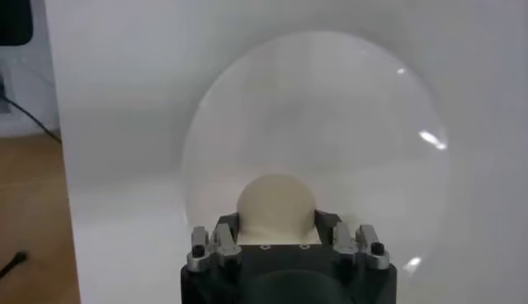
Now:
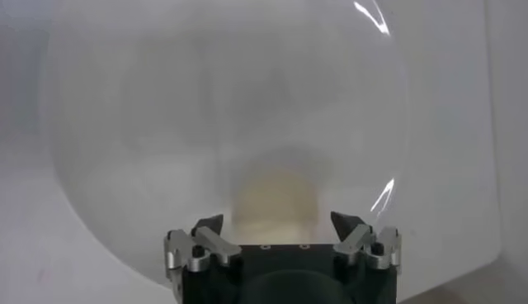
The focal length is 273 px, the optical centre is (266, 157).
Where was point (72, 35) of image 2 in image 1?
[201, 118]
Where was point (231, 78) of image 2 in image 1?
[309, 147]
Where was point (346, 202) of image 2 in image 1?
[394, 250]
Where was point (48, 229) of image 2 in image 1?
[173, 254]
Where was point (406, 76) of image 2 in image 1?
[456, 144]
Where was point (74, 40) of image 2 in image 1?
[202, 121]
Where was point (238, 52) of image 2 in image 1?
[316, 128]
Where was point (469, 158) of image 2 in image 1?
[516, 217]
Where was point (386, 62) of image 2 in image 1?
[438, 133]
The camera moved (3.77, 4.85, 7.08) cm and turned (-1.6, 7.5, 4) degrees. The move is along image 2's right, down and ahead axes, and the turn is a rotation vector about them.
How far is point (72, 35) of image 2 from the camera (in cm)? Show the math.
Same point in image 1: (201, 118)
Lens distortion: small
Without the rotation = (201, 118) rotated by (1.6, -7.5, -4) degrees = (158, 115)
Parallax in x = 158 - 72 = 86 px
Pixels from centre = 158 - 266 = -108 px
Depth = (focal length · move right - pixels from centre · move ahead) / parallax = (273 · 3.77 - (-108) · 7.08) / 86 = (1029.21 - (-764.64)) / 86 = 1793.85 / 86 = 20.9 cm
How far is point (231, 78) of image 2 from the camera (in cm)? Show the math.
Same point in image 1: (309, 147)
Lens distortion: small
Without the rotation = (309, 147) rotated by (1.6, -7.5, -4) degrees = (272, 138)
Parallax in y = 138 - 78 = 60 px
Pixels from centre = 138 - 157 = -19 px
Depth = (focal length · move down - pixels from centre · move ahead) / parallax = (273 · 4.85 - (-19) · 7.08) / 60 = (1324.05 - (-134.52)) / 60 = 1458.57 / 60 = 24.3 cm
